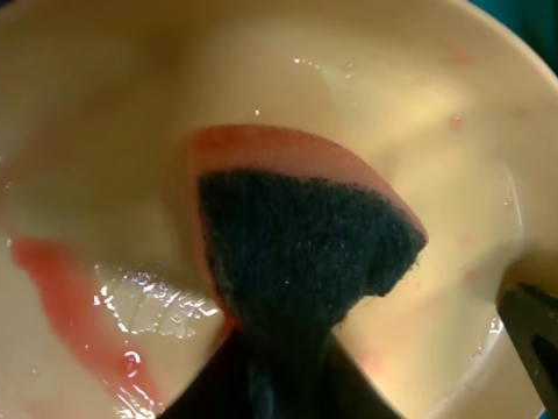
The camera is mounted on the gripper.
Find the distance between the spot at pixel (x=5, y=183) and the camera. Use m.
About 0.079 m

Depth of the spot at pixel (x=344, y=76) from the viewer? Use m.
About 0.084 m

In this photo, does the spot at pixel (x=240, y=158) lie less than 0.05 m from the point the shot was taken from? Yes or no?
No

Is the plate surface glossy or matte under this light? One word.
Glossy

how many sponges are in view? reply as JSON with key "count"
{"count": 1}

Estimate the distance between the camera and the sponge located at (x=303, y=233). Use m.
About 0.068 m

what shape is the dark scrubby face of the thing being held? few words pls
roughly a wedge or fan

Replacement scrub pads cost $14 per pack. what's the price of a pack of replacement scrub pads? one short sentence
A pack costs $14.

